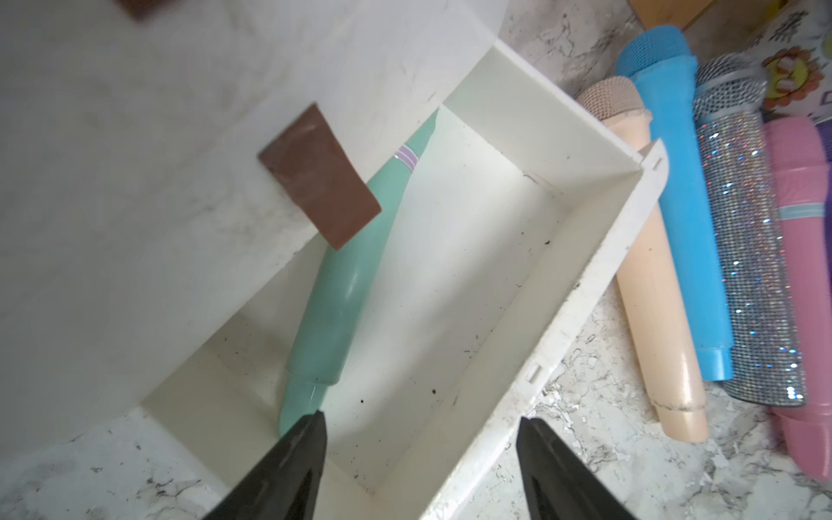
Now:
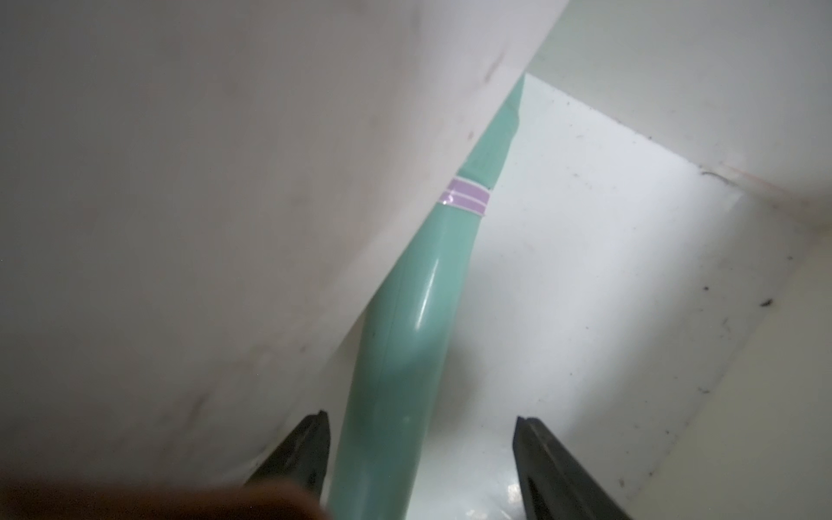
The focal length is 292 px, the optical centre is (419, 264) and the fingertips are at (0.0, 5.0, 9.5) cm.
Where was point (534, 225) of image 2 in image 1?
[440, 187]
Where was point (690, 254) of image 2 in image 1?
[516, 215]
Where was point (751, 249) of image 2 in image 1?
[542, 215]
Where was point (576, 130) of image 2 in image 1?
[467, 141]
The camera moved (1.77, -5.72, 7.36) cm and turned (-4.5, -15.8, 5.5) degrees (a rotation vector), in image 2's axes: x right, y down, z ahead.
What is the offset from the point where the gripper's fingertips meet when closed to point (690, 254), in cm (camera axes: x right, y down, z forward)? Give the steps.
Match in image 1: (516, 215)
Lens distortion: small
Without the rotation = (516, 215) rotated by (4.5, 15.8, -5.5) degrees = (613, 167)
Disparity in y = 167 - 254 = -87 px
Pixels from centre = 167 - 264 = -97 px
Depth = (focal length · move down - pixels from centre · move ahead) / disparity = (292 · (-5.72) - (-97) · 7.36) / (-87) = (-1670.24 - (-713.92)) / (-87) = -956.32 / (-87) = 11.0 cm
Right of the camera = (x - centre x) · depth / focal length = (690 - 419) · 11.0 / 292 = 10.2 cm
Down from the camera = (y - centre y) · depth / focal length = (254 - 264) · 11.0 / 292 = -0.4 cm
Offset = (right, down, depth) - fingertips = (10.2, -0.4, 11.0) - (0.0, 5.0, 9.5) = (10.2, -5.4, 1.5) cm
Is that point where the fingertips would close? no
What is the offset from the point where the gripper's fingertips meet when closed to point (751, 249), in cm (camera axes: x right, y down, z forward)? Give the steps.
Match in image 1: (542, 215)
Lens distortion: small
Without the rotation = (542, 215) rotated by (4.5, 15.8, -5.5) degrees = (648, 161)
Disparity in x = 648 - 751 = -103 px
Pixels from centre = 648 - 419 = 229 px
Depth = (focal length · move right - pixels from centre · move ahead) / disparity = (292 · 1.77 - 229 · 7.36) / (-103) = (516.84 - 1685.44) / (-103) = -1168.6 / (-103) = 11.3 cm
Right of the camera = (x - centre x) · depth / focal length = (751 - 419) · 11.3 / 292 = 12.8 cm
Down from the camera = (y - centre y) · depth / focal length = (249 - 264) · 11.3 / 292 = -0.6 cm
Offset = (right, down, depth) - fingertips = (12.8, -0.6, 11.3) - (0.0, 5.0, 9.5) = (12.8, -5.6, 1.8) cm
Is that point where the fingertips would close? no
